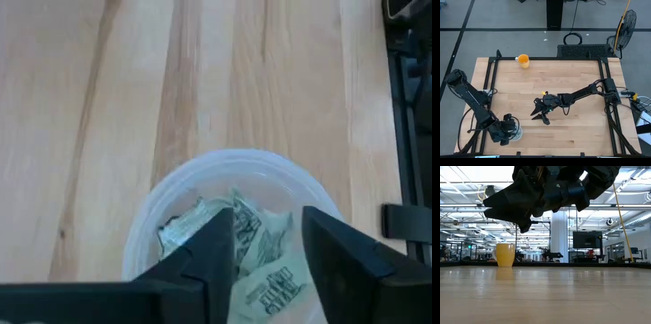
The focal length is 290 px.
Q: Break down the path from the hand to the black frame rail located at (408, 109) into its three gripper-frame parts.
A: 13.0 centimetres to the right, then 1.7 centimetres up, then 14.6 centimetres forward
